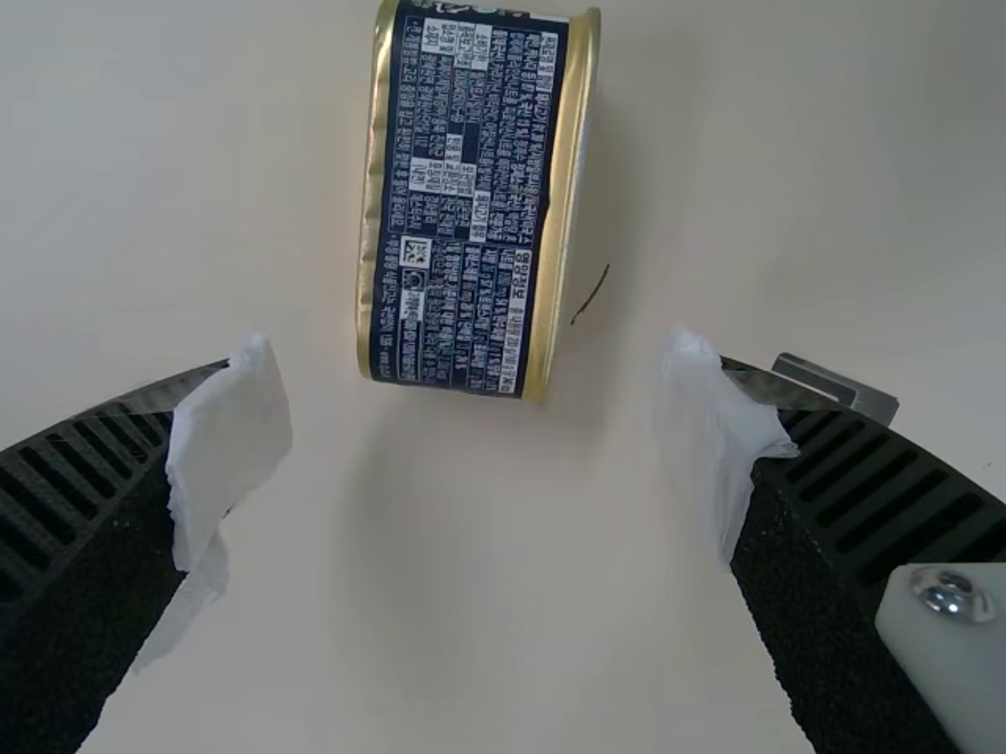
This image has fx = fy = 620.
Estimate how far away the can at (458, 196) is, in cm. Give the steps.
Real size ~ 5.0 cm
Opposite edges: (363, 190), (574, 205)
Size in the image = sqrt((574 - 363)**2 + (205 - 190)**2) = 212 px
Distance = focal length * real size / size in the image = 620 * 5.0 / 212 = 14.6 cm
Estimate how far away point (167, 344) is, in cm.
20.1
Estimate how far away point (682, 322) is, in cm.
20.9
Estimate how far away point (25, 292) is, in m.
0.20
